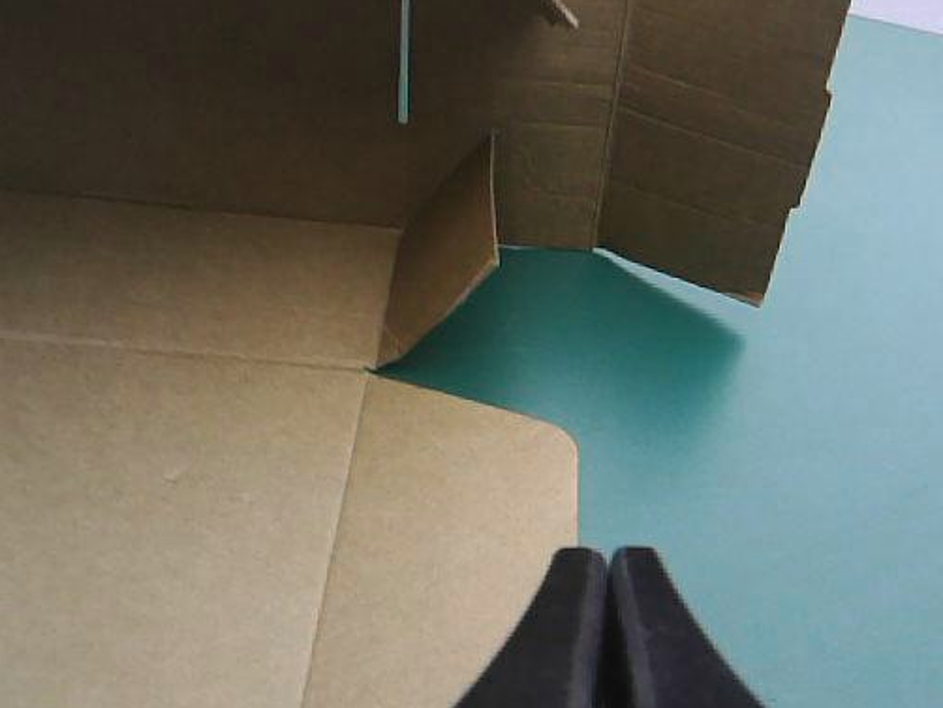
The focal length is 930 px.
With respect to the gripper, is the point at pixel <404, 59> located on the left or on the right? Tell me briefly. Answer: left
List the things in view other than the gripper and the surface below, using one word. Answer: Cardboard
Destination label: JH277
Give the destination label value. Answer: The destination label is JH277.
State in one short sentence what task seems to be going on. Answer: The gripper seems to be folding or assembling a cardboard box.
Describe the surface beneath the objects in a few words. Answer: A smooth teal-green surface
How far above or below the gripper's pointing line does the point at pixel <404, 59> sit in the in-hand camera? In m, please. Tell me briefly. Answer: Should be 0.058 m up.
